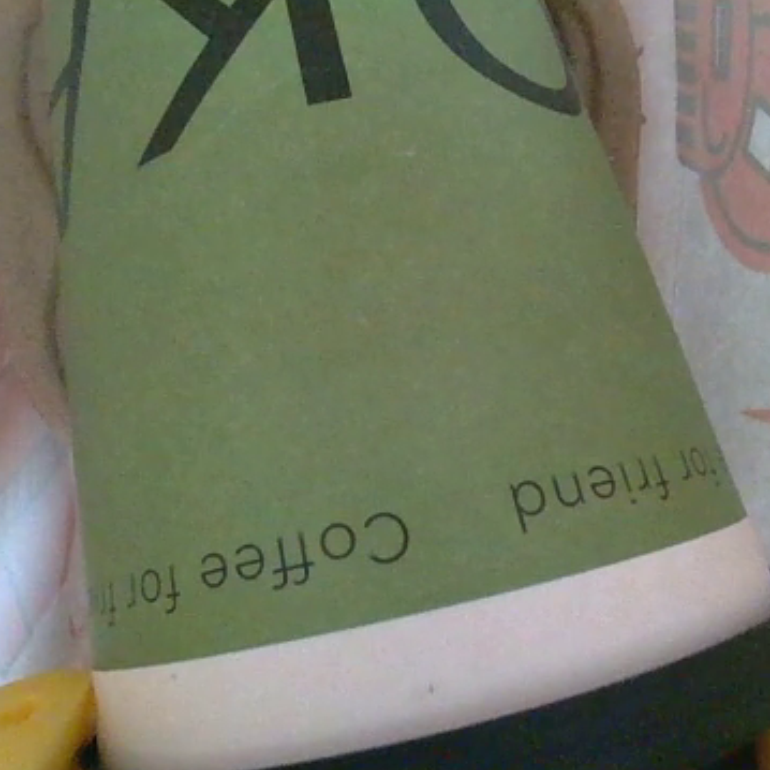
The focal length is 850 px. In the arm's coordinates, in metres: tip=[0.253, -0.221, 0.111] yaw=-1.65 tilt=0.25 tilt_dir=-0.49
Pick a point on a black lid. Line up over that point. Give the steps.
Black lid: pixel (460, 768)
Going straight down, the gripper lands at: (416, 717)
Gap right in the picture ≈ 0.001 m
Gap up in the picture ≈ 0.013 m (as if seen from straight overhead; perspective puts the point's pixel below the landing spot)
Picture right, in the arm's axes = (cos(yaw), sin(yaw)) = (cos(-1.65), sin(-1.65)) = (-0.079, -0.997)
Picture up, in the arm's axes = (-sin(yaw), cos(yaw)) = (0.997, -0.079)
Move = gap right × picture right + gap up × picture up = 0.001 × (-0.079, -0.997) + 0.013 × (0.997, -0.079) = (0.013, -0.002) m
Goal = tip + move = (0.253, -0.221) + (0.013, -0.002) = (0.266, -0.223) m
Distance to move = √(0.013² + (-0.002)²) = 0.013 m
Lined up already (within 0.02 m)? 0.013 < 0.02, so yes
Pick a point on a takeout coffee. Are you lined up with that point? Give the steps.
Takeout coffee: pixel (376, 318)
Going straight down, the gripper lands at: (416, 717)
Gap right in the picture ≈ -0.004 m
Gap up in the picture ≈ 0.046 m
Picture right, in the arm's axes = (cos(yaw), sin(yaw)) = (cos(-1.65), sin(-1.65)) = (-0.079, -0.997)
Picture up, in the arm's axes = (-sin(yaw), cos(yaw)) = (0.997, -0.079)
Move = gap right × picture right + gap up × picture up = -0.004 × (-0.079, -0.997) + 0.046 × (0.997, -0.079) = (0.046, 0.000) m
Goal = tip + move = (0.253, -0.221) + (0.046, 0.000) = (0.299, -0.221) m
Distance to move = √(0.046² + 0.000²) = 0.046 m
Lined up (within 0.02 m)? 0.046 ≥ 0.02, so no
